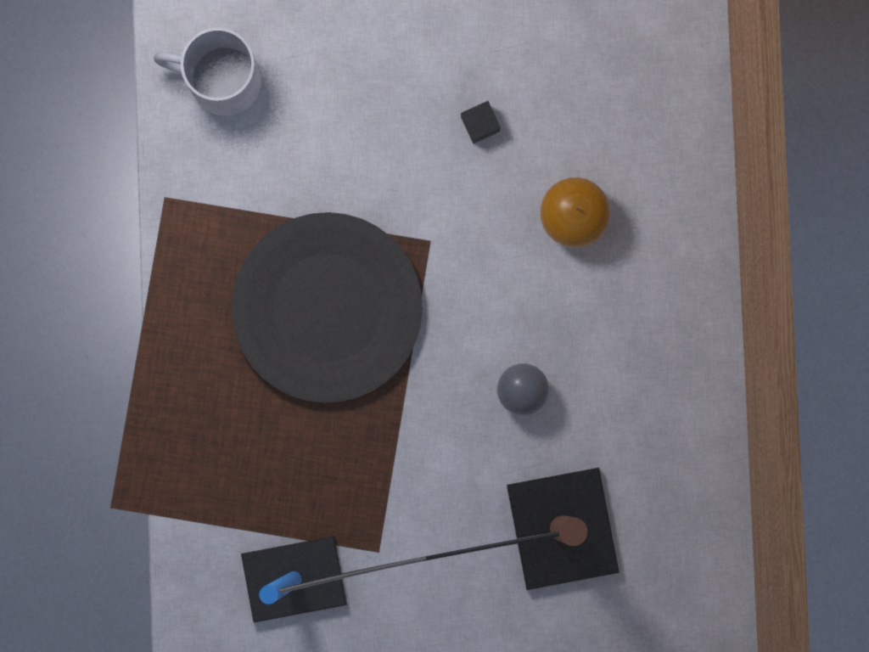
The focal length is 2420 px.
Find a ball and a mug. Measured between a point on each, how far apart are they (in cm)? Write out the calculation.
Ball: pixel (523, 389), depth ≈ 268.2 cm
Mug: pixel (217, 70), depth ≈ 276.2 cm
Gap across the image ≈ 50.1 cm
Depth gap = 276.2 - 268.2 = 8.0 cm
Total distance = sqrt(gap across the image^2 + depth gap^2) = sqrt(50.1^2 + 8.0^2) = 50.7 cm
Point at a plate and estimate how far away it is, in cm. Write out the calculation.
Position in the image: (327, 307)
Edge pixels: (259, 374), (393, 240)
Span in the image = sqrt((393 - 259)^2 + (374 - 240)^2) = 190 px
True span ≈ 21.4 cm
Depth = focal length * true span / span in the image = 2420 * 21.4 / 190 = 272.6 cm
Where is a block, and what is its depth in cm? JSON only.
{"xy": [480, 121], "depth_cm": 272.8}
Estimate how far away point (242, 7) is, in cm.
277.1
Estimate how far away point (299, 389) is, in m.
2.73
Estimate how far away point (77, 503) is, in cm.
365.9
